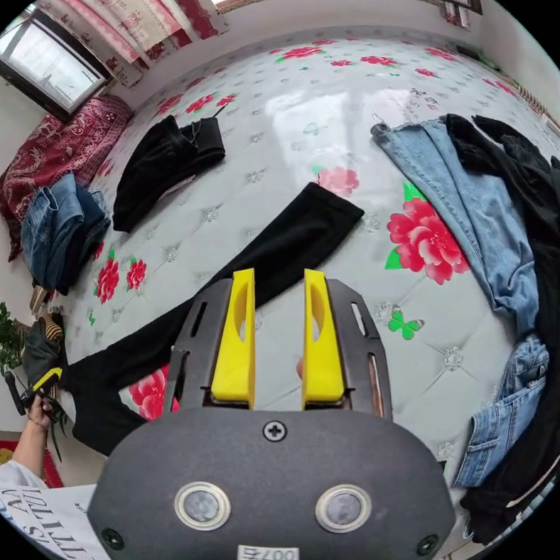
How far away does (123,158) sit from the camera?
62.4 cm

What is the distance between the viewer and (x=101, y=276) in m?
0.419

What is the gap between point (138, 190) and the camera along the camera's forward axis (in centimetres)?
36.4

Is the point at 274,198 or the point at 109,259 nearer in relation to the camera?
the point at 274,198

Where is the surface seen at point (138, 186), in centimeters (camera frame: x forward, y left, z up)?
(35.8, 32.3, 21.5)

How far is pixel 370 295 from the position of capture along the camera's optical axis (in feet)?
0.751

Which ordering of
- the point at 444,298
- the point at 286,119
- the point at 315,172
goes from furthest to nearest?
1. the point at 286,119
2. the point at 315,172
3. the point at 444,298

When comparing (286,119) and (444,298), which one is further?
(286,119)

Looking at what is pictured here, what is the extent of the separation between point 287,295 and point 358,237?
0.400ft

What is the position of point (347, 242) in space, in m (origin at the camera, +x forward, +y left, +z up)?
(0.254, -0.090, 0.049)

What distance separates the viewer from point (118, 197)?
1.223 feet

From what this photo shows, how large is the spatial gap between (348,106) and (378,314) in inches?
17.04

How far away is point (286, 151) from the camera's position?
0.329 m

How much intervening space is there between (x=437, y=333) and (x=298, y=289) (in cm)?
18.5

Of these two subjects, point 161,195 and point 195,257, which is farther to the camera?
point 161,195

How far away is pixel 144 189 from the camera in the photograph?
1.200ft

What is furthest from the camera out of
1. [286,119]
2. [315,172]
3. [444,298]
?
[286,119]

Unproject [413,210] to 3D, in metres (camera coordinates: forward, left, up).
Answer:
(0.239, -0.191, 0.098)

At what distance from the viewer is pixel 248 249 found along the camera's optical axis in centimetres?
28.9

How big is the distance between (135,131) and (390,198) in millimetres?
1221

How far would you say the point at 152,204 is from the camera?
39.2 centimetres

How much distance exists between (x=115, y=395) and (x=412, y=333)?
544 millimetres

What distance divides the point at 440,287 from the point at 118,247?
2.208 feet
